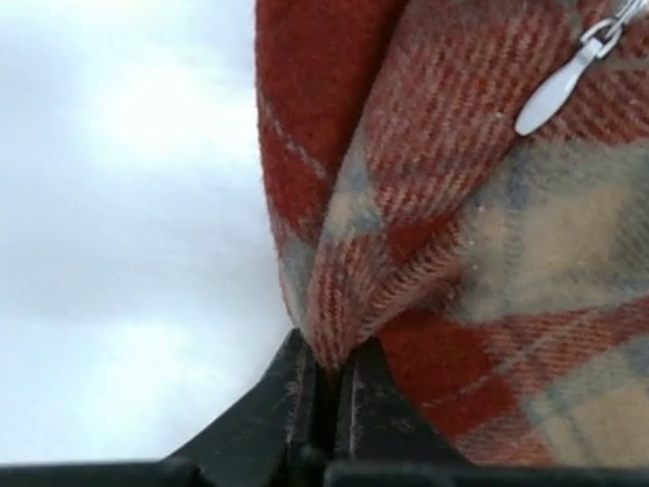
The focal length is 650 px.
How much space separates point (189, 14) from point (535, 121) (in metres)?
0.111

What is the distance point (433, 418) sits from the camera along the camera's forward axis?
0.154m

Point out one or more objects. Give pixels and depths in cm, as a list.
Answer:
- checked skirt [623,198]: 12.1 cm

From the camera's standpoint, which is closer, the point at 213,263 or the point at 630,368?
the point at 630,368

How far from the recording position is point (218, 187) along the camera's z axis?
0.191m

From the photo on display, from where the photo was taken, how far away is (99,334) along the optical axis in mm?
202

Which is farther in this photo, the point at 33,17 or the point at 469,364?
the point at 33,17

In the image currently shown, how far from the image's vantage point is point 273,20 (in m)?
0.115

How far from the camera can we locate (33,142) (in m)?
0.193

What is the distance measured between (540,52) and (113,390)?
161 mm

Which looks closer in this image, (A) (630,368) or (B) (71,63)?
(A) (630,368)

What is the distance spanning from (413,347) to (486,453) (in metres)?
0.035

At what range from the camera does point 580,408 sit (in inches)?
6.15

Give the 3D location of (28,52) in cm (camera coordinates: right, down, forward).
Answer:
(-8.3, -5.4, 18.8)

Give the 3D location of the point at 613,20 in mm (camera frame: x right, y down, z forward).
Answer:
(49, -38, 108)

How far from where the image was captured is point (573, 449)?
0.158 metres

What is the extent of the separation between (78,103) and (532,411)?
0.150m

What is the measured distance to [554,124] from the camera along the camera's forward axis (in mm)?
113
